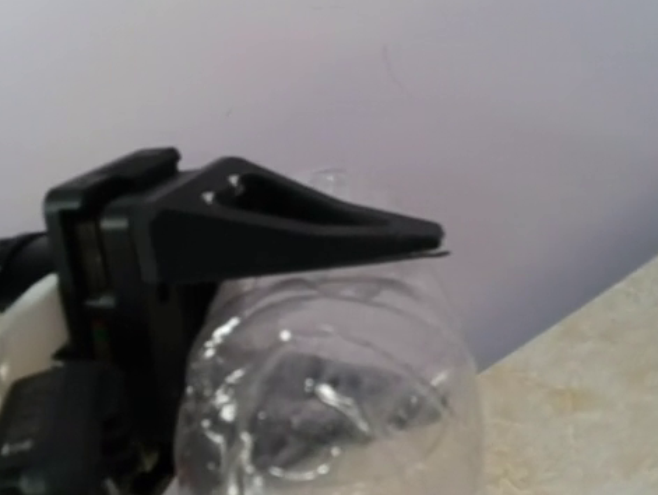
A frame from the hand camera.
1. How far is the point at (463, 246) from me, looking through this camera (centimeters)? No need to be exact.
It's 67 cm away.
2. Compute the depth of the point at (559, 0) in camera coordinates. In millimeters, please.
Its depth is about 600 mm.
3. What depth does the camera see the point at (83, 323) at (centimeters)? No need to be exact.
18 cm or so.
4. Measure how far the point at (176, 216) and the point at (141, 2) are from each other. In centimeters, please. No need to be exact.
~41 cm
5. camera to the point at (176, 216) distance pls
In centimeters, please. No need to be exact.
17 cm or so.
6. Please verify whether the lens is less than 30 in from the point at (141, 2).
Yes.
